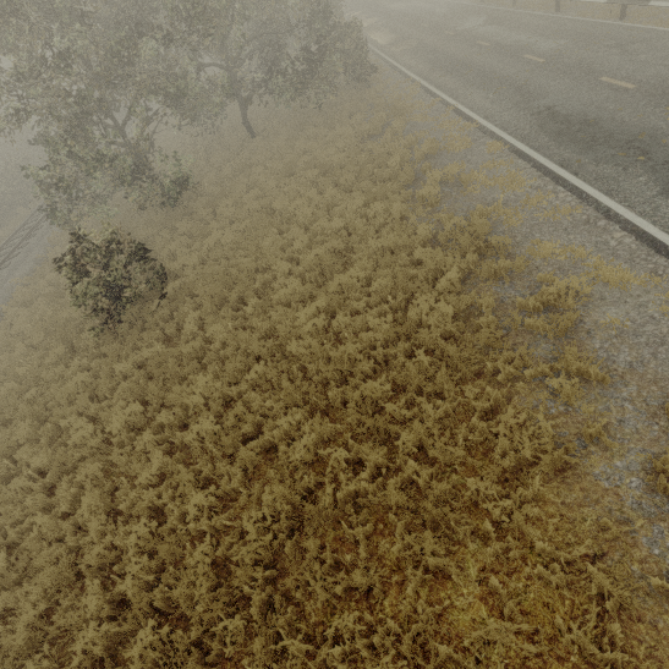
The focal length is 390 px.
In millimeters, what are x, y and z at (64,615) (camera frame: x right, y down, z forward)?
(-4465, 4636, 6208)

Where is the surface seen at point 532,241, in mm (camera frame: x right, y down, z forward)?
(4406, -2083, 9007)

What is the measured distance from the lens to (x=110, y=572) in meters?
6.61

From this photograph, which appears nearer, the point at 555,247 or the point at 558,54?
the point at 555,247

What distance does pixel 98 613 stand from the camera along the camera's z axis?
233 inches

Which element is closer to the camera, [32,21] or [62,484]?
[62,484]

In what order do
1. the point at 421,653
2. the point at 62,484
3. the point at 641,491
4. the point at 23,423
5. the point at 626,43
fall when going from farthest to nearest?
the point at 626,43 > the point at 23,423 > the point at 62,484 > the point at 641,491 > the point at 421,653

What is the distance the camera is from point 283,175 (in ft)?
53.3

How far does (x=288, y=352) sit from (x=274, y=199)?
8441 mm

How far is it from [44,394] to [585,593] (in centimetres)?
1254

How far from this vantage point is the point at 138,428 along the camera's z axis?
8892 millimetres

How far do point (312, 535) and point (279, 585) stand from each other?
0.82 metres

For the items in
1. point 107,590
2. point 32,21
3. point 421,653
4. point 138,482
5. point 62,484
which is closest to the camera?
point 421,653

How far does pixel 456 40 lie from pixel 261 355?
74.7 ft

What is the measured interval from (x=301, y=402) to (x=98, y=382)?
6736mm

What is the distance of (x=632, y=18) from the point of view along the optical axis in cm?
1641

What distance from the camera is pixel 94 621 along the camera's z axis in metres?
5.60

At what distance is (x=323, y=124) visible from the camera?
19.9 metres

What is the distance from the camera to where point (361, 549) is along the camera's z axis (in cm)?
554

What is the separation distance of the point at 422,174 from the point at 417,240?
4138mm

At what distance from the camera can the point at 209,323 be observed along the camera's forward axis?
34.3 feet

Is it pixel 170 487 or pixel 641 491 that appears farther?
pixel 170 487

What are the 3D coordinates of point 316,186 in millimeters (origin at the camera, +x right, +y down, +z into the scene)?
(-745, -5782, 15271)
